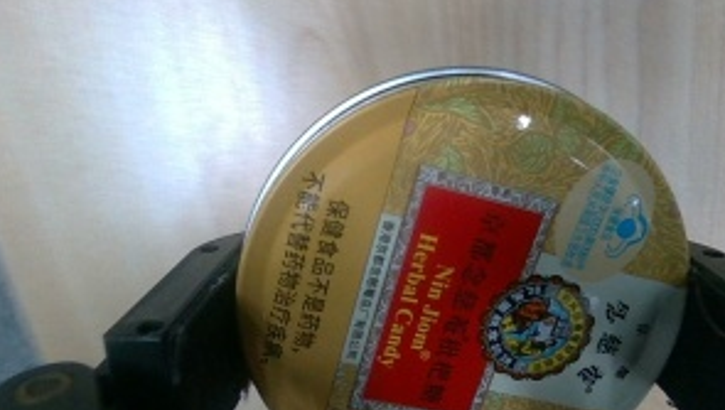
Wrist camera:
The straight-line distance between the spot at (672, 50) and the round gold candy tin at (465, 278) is 6.1 inches.
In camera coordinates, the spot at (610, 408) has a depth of 3.2 inches.
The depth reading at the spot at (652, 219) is 3.0 inches.
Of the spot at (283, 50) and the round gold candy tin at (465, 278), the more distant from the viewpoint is the spot at (283, 50).
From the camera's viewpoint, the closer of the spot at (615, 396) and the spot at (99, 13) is the spot at (615, 396).
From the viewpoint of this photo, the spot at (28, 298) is 8.0 inches away.
